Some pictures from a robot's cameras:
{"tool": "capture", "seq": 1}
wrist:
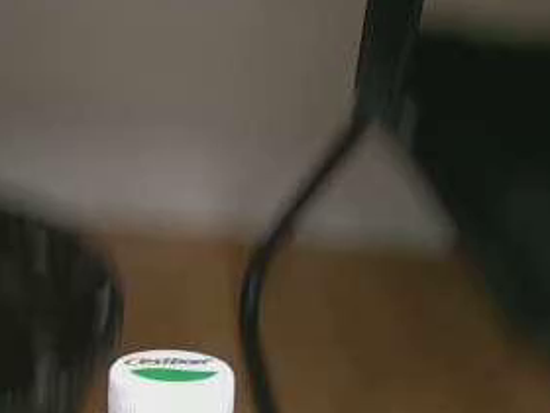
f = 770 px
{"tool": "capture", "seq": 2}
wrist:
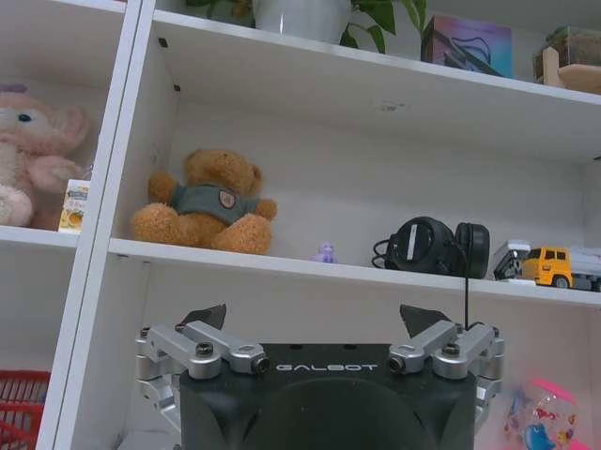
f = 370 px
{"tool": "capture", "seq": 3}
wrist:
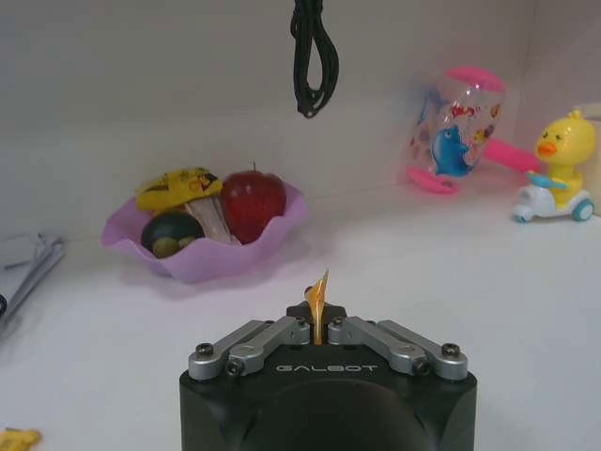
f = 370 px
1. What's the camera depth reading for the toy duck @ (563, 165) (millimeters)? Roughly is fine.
447 mm
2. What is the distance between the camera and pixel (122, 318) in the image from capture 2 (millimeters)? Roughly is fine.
575 mm
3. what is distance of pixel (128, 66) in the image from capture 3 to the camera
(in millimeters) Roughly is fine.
441 mm
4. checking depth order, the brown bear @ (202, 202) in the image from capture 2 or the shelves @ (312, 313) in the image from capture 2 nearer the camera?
the brown bear
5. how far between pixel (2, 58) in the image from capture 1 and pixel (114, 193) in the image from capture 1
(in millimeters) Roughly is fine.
247 mm
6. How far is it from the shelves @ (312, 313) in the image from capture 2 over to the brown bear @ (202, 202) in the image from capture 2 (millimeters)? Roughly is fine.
311 mm
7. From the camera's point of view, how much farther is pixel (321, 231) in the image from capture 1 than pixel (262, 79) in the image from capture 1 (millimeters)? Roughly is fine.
169 mm
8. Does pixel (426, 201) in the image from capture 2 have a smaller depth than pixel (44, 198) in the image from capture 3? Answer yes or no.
no
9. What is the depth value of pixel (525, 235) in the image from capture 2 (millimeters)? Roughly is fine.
832 mm
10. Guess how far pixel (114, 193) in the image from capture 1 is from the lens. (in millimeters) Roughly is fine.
1055 mm
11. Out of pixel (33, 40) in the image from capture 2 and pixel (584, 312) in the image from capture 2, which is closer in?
pixel (33, 40) in the image from capture 2
